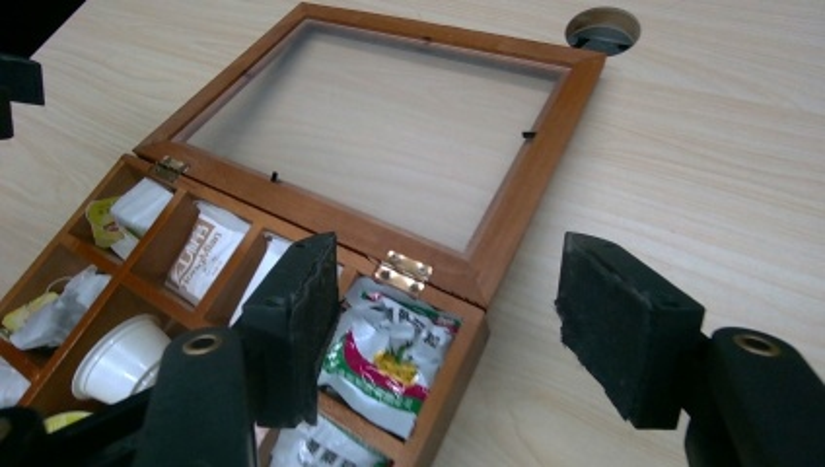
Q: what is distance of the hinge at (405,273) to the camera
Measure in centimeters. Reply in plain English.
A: The camera sees the hinge at (405,273) at a depth of 20 centimeters.
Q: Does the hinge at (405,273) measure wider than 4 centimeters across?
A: nope
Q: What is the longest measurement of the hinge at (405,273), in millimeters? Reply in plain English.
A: The estimated length of the hinge at (405,273) is 24 millimeters.
